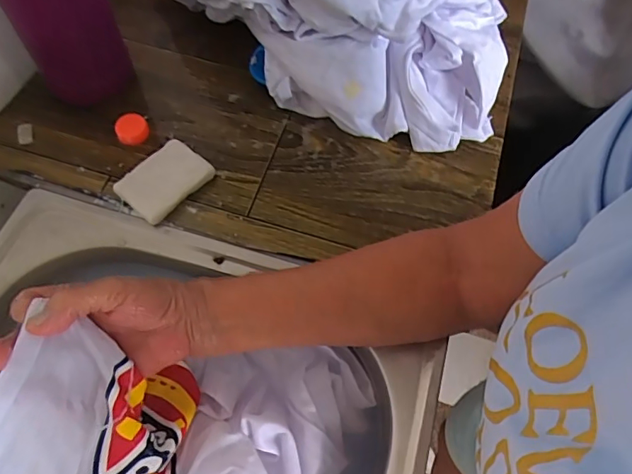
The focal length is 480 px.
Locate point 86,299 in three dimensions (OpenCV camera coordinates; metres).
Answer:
(-0.150, 0.041, 0.311)

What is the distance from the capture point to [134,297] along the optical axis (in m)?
0.33

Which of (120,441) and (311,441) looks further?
(311,441)

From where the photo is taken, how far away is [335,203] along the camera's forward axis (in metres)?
0.46

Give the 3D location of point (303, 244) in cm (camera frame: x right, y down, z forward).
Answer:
(-1.2, 0.7, 43.8)

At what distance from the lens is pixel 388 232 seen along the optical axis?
0.45 meters

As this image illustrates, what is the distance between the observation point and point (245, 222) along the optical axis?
445 millimetres

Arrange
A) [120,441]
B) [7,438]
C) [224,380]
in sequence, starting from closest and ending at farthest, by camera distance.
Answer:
[7,438] < [120,441] < [224,380]

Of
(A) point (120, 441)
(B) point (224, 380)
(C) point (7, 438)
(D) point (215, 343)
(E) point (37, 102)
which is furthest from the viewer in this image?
(E) point (37, 102)

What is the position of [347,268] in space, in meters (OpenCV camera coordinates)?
(0.024, 0.024, 0.363)

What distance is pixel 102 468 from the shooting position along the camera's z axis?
1.024 feet

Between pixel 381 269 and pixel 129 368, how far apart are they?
0.19 m

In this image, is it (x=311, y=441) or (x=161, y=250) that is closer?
(x=311, y=441)

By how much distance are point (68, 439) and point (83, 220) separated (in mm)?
204

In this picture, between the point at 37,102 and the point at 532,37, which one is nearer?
the point at 37,102

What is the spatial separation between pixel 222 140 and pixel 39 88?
0.664 ft

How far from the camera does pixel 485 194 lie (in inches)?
18.68

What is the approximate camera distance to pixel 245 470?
34.1 centimetres

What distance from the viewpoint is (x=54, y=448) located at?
0.30m

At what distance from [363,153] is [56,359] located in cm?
32.6

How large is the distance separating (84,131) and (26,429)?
0.30 metres

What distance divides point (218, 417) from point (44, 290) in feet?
0.53

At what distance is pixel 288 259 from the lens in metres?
0.43
